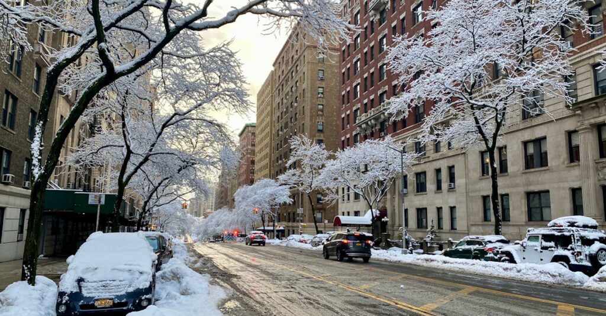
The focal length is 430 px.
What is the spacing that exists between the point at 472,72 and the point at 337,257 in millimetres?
13127

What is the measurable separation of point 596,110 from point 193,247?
1644 inches

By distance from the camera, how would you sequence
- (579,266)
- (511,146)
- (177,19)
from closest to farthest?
(177,19), (579,266), (511,146)

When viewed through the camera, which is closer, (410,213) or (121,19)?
(121,19)

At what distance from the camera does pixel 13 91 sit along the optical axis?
23141 millimetres

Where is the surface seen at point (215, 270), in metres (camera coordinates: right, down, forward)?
(-4.12, 5.27, 20.02)

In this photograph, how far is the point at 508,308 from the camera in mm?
10102

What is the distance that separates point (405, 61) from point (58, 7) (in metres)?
18.5

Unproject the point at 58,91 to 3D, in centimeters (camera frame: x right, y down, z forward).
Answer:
(-1684, -456, 2941)

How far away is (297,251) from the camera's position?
37.1m

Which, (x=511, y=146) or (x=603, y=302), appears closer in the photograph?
(x=603, y=302)

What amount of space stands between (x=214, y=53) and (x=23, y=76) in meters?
14.3

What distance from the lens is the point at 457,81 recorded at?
980 inches

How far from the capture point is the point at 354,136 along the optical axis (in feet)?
191

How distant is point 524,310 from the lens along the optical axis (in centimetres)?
989

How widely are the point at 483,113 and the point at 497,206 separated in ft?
24.3

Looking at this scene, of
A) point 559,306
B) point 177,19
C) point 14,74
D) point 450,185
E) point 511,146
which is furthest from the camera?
point 450,185

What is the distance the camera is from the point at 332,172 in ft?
156

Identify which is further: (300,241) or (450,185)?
(300,241)

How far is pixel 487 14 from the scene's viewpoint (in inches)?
966

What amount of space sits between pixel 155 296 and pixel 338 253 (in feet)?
52.3

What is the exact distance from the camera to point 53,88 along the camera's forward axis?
11.3 metres

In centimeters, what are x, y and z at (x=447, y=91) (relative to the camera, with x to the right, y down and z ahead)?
(848, -392, 2505)
